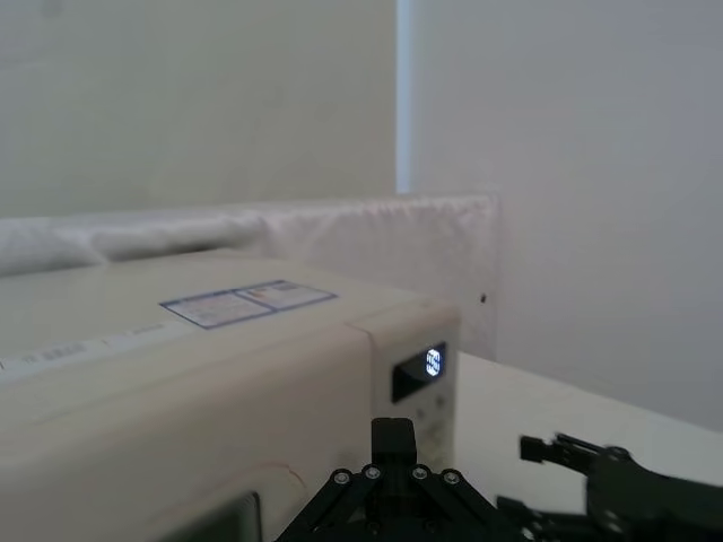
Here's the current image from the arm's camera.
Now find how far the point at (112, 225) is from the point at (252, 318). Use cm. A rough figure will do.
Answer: 24 cm
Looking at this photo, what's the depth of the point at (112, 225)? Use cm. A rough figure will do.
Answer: 40 cm
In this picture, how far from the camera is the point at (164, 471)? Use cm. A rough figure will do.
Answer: 15 cm
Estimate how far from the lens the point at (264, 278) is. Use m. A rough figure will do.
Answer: 0.34 m
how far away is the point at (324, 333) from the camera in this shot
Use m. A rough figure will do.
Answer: 0.23 m
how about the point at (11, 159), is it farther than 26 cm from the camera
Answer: yes
